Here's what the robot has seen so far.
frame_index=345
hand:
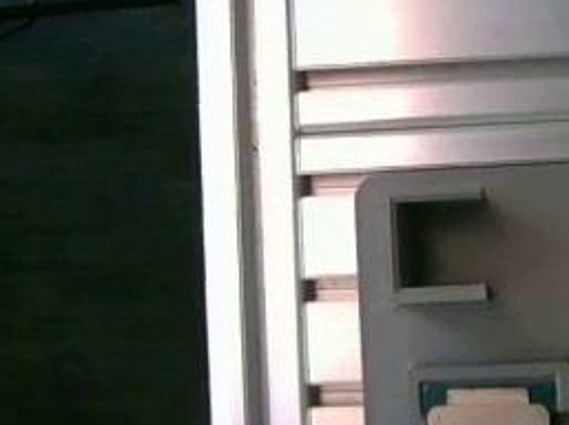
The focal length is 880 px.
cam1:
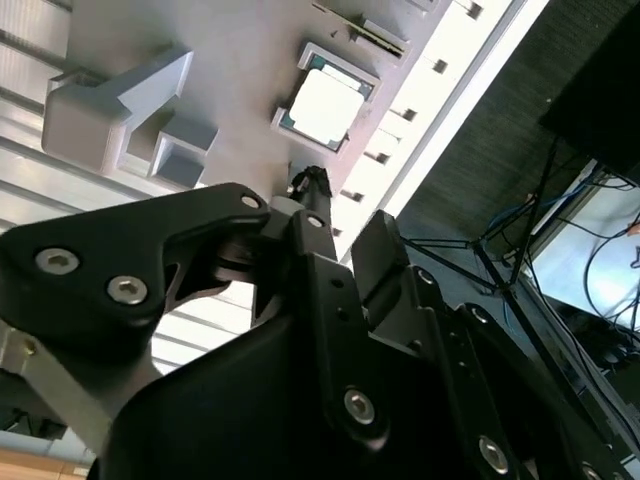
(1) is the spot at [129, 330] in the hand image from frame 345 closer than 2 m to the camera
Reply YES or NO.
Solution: YES
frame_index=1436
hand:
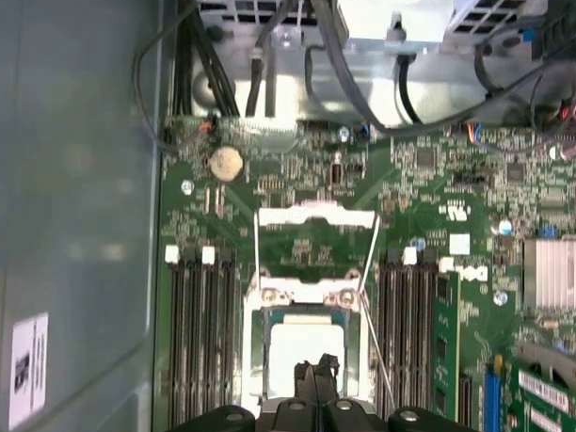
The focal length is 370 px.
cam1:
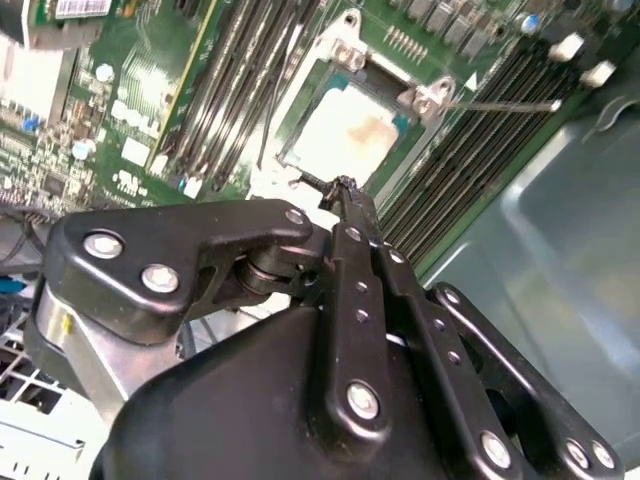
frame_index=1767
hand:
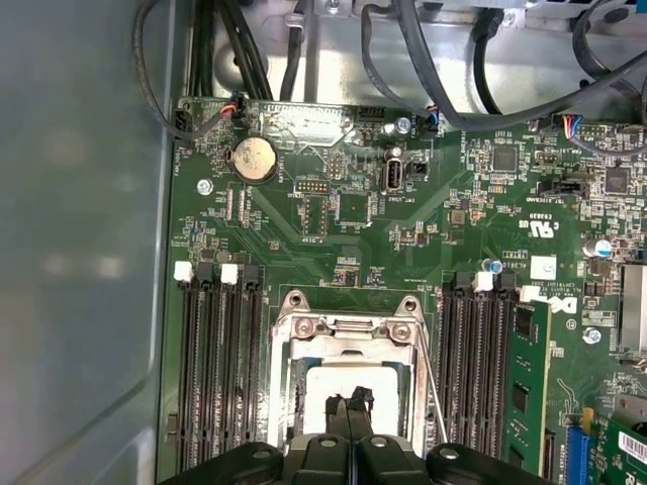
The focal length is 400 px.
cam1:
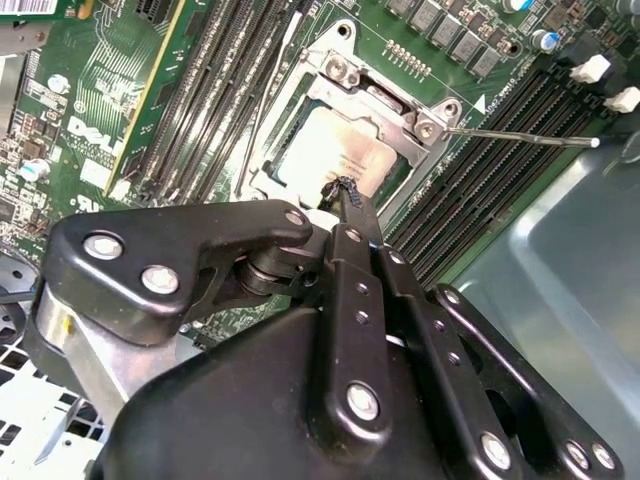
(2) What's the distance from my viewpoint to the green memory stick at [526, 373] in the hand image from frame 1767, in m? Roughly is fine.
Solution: 0.2
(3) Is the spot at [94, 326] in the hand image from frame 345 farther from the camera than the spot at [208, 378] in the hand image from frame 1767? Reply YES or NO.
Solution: YES
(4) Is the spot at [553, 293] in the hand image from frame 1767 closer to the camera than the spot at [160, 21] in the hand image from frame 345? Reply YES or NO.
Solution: YES
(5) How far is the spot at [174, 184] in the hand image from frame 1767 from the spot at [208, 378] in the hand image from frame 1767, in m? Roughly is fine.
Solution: 0.1
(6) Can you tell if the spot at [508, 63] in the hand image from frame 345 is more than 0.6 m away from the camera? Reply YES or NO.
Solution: NO
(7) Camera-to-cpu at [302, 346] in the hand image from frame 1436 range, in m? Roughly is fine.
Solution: 0.2
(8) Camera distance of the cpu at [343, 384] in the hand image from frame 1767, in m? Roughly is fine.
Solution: 0.2
